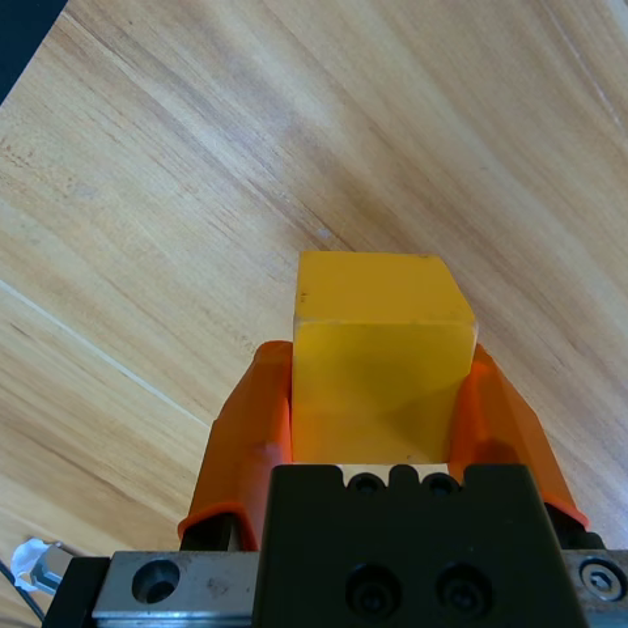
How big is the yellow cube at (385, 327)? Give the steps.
Real span ~ 5.6 cm
Endpoints: (380, 464), (388, 254)
Span in the image = sqrt((388 - 380)**2 + (464 - 254)**2) = 210 px
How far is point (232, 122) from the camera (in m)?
0.169
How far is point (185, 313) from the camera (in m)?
0.202
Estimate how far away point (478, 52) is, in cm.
16.0
